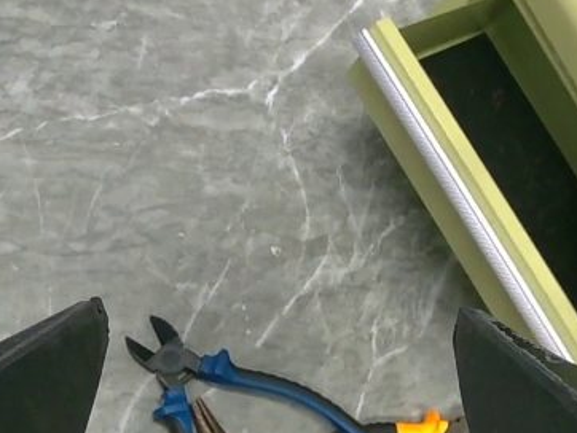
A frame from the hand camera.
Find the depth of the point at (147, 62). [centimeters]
43.5 cm
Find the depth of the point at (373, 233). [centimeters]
45.2 cm
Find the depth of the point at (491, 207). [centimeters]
32.2 cm
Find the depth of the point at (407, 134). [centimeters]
36.1 cm
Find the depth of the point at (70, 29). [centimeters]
42.3 cm
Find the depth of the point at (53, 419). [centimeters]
11.8 cm
